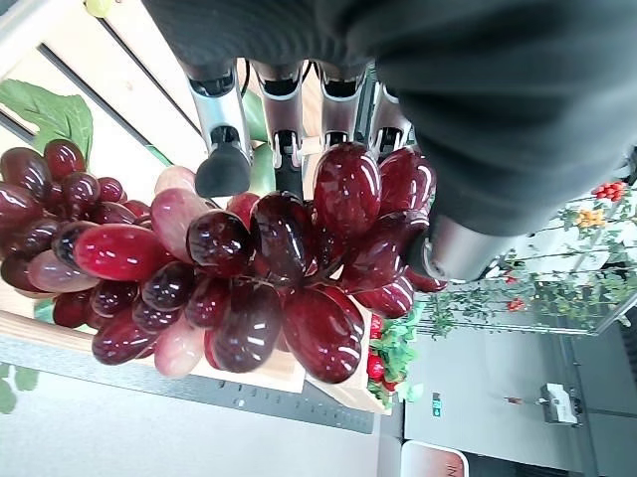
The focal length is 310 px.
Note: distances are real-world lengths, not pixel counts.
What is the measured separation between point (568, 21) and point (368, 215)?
0.219ft

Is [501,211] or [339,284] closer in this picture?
[501,211]

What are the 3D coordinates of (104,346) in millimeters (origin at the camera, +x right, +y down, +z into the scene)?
(-83, 34, 119)

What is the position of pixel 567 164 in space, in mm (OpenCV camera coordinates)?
(42, -16, 54)

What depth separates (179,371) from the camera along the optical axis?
0.130 metres

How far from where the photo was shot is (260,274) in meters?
0.108

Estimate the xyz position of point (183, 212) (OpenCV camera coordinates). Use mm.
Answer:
(-49, -15, 109)

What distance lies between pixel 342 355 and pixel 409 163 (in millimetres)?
73

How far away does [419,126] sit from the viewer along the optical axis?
6.3 centimetres

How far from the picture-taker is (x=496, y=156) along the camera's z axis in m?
0.056

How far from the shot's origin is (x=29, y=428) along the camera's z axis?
0.633 metres

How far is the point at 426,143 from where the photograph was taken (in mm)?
65

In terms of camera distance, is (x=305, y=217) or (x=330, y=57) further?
(x=305, y=217)

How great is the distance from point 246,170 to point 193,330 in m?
0.065

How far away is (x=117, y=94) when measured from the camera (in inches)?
12.29

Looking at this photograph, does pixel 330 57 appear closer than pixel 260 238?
Yes

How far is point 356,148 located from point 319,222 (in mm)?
26

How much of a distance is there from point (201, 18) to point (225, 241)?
5.7 cm

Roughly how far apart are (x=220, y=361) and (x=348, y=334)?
0.142ft

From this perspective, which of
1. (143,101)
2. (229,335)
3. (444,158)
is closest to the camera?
(444,158)

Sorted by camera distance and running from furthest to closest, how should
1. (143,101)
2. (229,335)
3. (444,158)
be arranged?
(143,101) > (229,335) > (444,158)

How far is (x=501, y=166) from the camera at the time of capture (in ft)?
0.188

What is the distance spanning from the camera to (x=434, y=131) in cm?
6.1
